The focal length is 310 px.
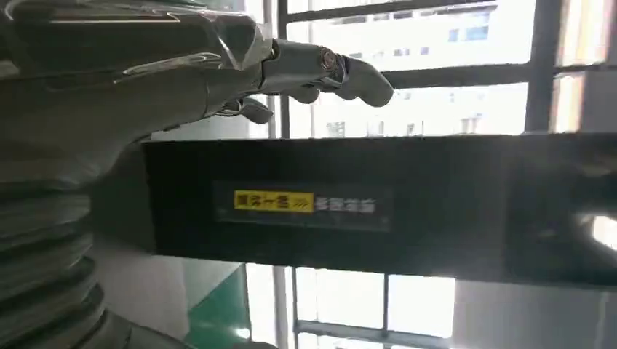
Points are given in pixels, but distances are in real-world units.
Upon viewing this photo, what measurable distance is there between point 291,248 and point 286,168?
0.090 m

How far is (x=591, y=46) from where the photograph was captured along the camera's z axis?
1.432m

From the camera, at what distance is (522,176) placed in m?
0.281

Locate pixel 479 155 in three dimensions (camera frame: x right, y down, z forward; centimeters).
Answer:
(15.3, -2.0, 28.8)

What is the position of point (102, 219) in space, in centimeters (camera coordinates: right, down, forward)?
(-21.6, 4.5, 31.6)

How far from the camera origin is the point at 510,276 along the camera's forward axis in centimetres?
29.5

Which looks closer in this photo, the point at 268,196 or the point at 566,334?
the point at 268,196

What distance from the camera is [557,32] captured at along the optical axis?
1469 mm

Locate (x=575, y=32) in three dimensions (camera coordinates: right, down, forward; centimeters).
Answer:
(125.0, -68.7, 146.9)

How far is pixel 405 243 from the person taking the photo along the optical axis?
1.034 feet

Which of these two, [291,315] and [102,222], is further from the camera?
[291,315]

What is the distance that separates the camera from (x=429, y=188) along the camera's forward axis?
0.991 ft

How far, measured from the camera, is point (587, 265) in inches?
10.92

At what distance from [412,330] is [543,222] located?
7.279ft

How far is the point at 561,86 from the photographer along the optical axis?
4.884ft

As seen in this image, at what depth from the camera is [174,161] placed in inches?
14.69

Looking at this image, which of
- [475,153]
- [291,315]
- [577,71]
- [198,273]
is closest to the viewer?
[475,153]

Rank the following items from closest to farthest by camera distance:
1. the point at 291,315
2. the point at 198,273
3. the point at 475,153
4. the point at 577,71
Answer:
the point at 475,153 < the point at 198,273 < the point at 577,71 < the point at 291,315

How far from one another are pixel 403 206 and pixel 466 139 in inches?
3.38

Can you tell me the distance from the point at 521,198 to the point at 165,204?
388 millimetres

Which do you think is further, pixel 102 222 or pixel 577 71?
pixel 577 71

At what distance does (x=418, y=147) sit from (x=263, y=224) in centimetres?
18.6

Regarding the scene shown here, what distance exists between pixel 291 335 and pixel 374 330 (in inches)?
27.50
